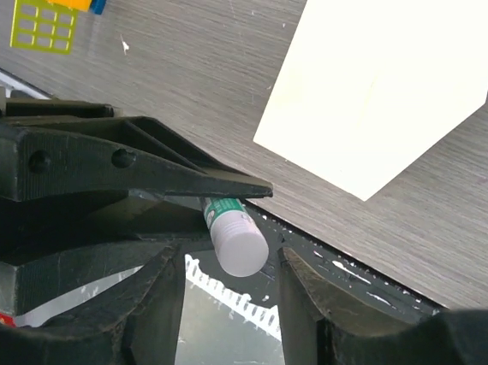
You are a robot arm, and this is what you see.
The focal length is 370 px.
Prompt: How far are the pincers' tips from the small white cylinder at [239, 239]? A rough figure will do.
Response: I'd put it at 0.01 m.

